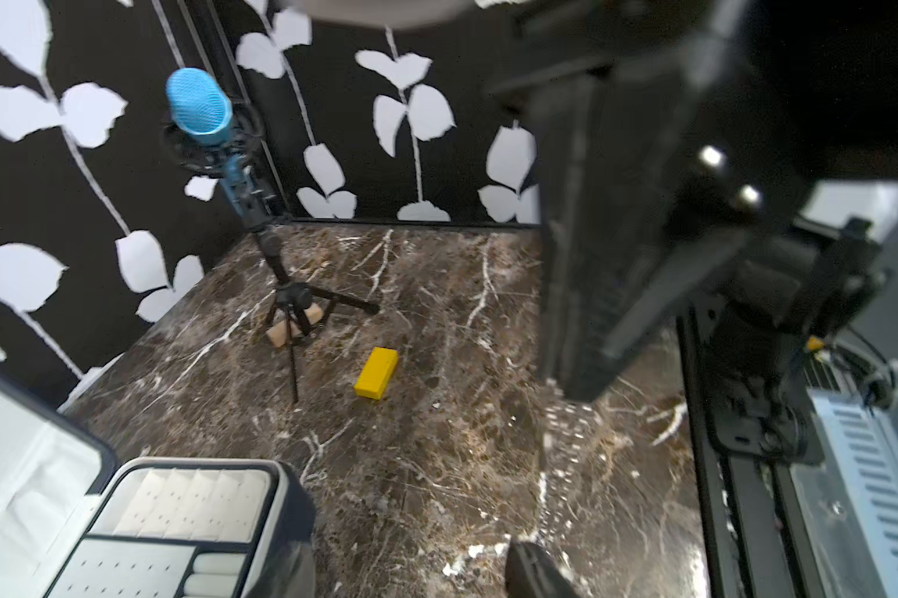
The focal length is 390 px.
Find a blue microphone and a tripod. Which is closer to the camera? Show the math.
Blue microphone: at (199, 103), depth ≈ 35.1 cm
Tripod: at (296, 294), depth ≈ 44.7 cm
Comparison: 35.1 < 44.7
Closer: blue microphone
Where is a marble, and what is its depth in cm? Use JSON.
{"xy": [451, 468], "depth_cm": 36.4}
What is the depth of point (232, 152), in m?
0.400
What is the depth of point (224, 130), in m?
0.381
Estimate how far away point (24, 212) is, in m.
0.482
